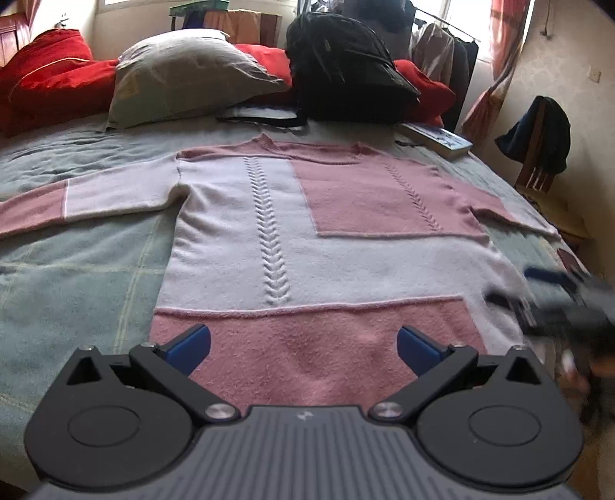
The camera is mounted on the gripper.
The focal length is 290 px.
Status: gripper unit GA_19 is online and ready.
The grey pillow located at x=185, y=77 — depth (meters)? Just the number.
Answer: 0.537
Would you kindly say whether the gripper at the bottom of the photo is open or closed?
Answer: The gripper is open.
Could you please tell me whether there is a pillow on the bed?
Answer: Yes, there is.
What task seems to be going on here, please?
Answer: Folding or laying out a sweater
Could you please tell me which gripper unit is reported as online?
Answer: GA_19
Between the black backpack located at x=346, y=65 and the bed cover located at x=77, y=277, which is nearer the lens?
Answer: bed cover
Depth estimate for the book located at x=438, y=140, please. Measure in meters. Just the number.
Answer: 0.721
